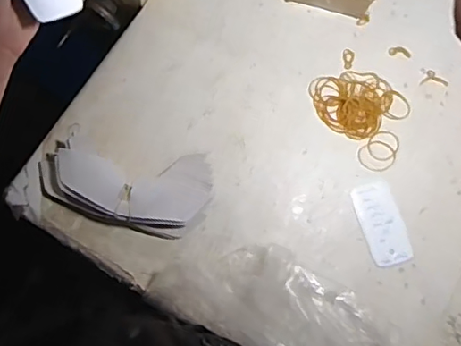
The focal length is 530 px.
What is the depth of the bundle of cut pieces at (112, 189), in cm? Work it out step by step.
Edges: (39, 172), (210, 198)
Actual span ≈ 22.0 cm
Span in pixels = √((210 - 39)² + (198 - 172)²) = 173 px
Depth = focal length · actual span / span in pixels = 530 · 22.0 / 173 = 67.4 cm
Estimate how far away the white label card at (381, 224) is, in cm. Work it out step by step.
Edges: (365, 184), (396, 265)
Actual span ≈ 11.2 cm
Span in pixels = √((396 - 365)² + (265 - 184)²) = 87 px
Depth = focal length · actual span / span in pixels = 530 · 11.2 / 87 = 68.2 cm
